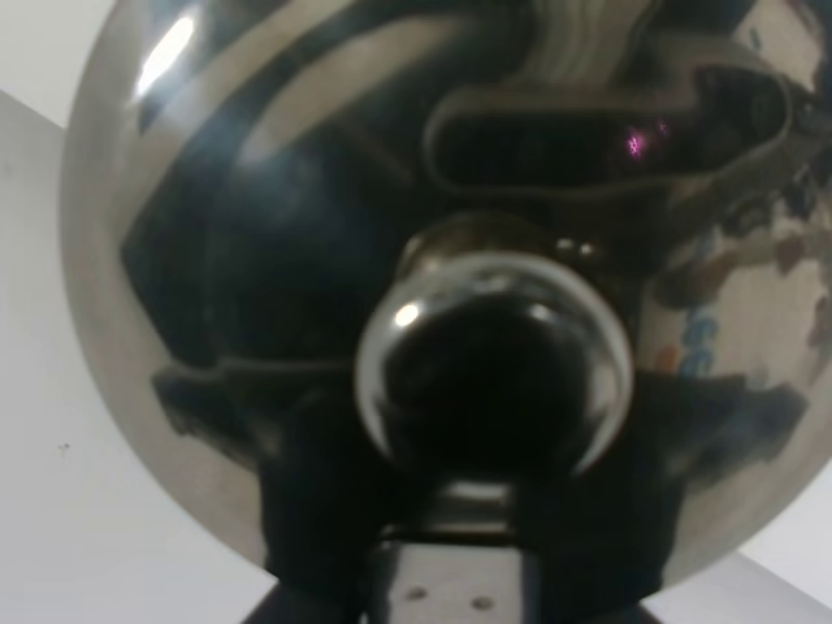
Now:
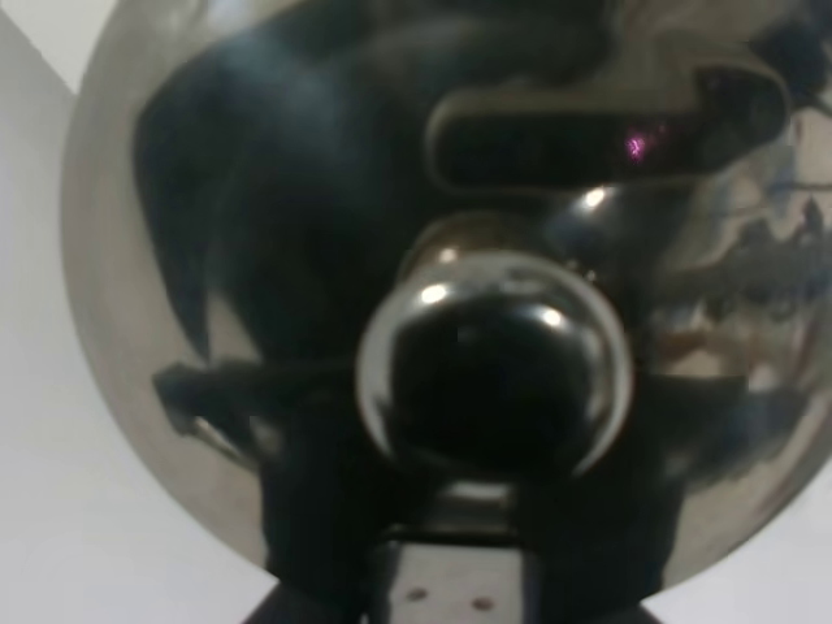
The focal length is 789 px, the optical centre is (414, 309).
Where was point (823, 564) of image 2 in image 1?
out of view
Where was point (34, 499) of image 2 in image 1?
[189, 534]
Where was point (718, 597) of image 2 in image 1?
out of view
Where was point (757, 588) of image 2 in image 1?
out of view
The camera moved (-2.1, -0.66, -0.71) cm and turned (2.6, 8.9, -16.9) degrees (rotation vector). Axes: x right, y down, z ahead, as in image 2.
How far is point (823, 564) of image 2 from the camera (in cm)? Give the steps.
Match in image 1: out of view, so can't triangulate
Estimated depth ≈ 31.2 cm
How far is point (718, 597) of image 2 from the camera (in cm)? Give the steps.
Match in image 1: out of view, so can't triangulate
Estimated depth ≈ 36.9 cm
